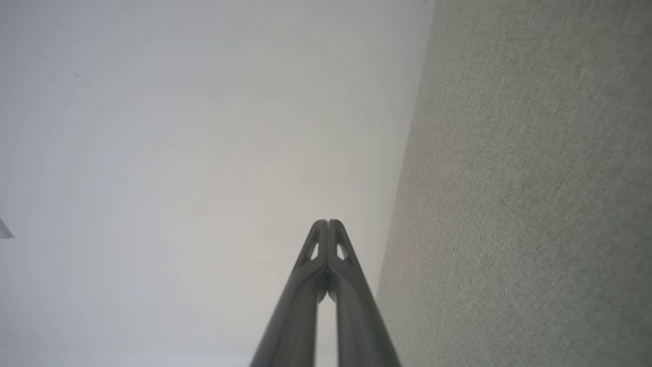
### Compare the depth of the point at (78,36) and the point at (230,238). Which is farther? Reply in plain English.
The more distant is the point at (230,238).

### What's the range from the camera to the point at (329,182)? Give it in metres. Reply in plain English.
Roughly 0.572m.

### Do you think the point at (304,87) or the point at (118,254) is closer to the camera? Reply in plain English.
Closer: the point at (304,87)

